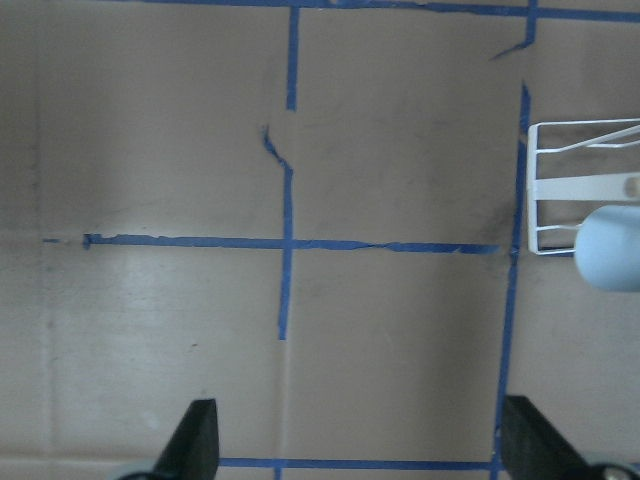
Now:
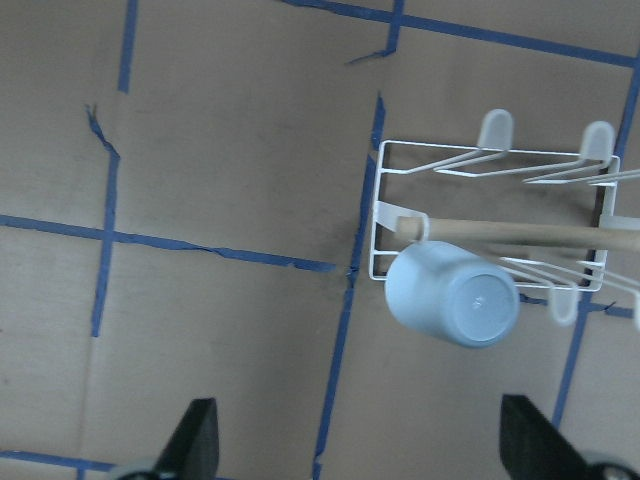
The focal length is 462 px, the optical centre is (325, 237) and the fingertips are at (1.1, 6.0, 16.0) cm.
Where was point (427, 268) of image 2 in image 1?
[632, 227]
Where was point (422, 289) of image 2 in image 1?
[631, 247]
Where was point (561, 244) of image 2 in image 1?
out of view
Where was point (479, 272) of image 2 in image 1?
out of view
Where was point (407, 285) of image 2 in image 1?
[611, 246]
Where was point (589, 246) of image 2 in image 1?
out of view
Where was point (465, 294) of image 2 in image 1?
out of view
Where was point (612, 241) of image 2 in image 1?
out of view
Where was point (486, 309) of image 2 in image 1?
out of view
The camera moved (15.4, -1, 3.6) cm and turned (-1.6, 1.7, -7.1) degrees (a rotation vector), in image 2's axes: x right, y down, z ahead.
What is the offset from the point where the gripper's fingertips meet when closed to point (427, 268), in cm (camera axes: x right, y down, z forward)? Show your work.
Match in image 1: (632, 227)
Lens distortion: small
Without the rotation = (632, 227) rotated by (1.6, -1.7, 7.1) degrees = (612, 251)
Disparity in x = 612 − 427 = 185 px
Pixels from centre = 612 − 325 = 287 px
Depth = (focal length × move right − pixels from centre × move ahead) / disparity = (462 × 15.4 − 287 × 3.6) / 185 = (7114.8 − 1033.2) / 185 = 6081.6 / 185 = 32.9 cm
Right of the camera = (x − centre x) × depth / focal length = (427 − 325) × 32.9 / 462 = 7.3 cm
Down from the camera = (y − centre y) × depth / focal length = (268 − 237) × 32.9 / 462 = 2.2 cm
From the fingertips = (right, down, depth) − fingertips = (7.3, 2.2, 32.9) − (1.1, 6.0, 16.0) = (6.2, -3.8, 16.9) cm
Between the fingers? no
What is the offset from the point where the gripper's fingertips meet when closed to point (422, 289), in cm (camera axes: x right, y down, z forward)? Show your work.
Match in image 1: (631, 247)
Lens distortion: small
Without the rotation = (631, 247) rotated by (1.6, -1.7, 7.1) degrees = (609, 270)
Disparity in x = 609 − 422 = 187 px
Pixels from centre = 609 − 325 = 284 px
Depth = (focal length × move right − pixels from centre × move ahead) / disparity = (462 × 15.4 − 284 × 3.6) / 187 = (7114.8 − 1022.4) / 187 = 6092.4 / 187 = 32.6 cm
Right of the camera = (x − centre x) × depth / focal length = (422 − 325) × 32.6 / 462 = 6.8 cm
Down from the camera = (y − centre y) × depth / focal length = (289 − 237) × 32.6 / 462 = 3.7 cm
From the fingertips = (right, down, depth) − fingertips = (6.8, 3.7, 32.6) − (1.1, 6.0, 16.0) = (5.7, -2.3, 16.6) cm
Between the fingers? no
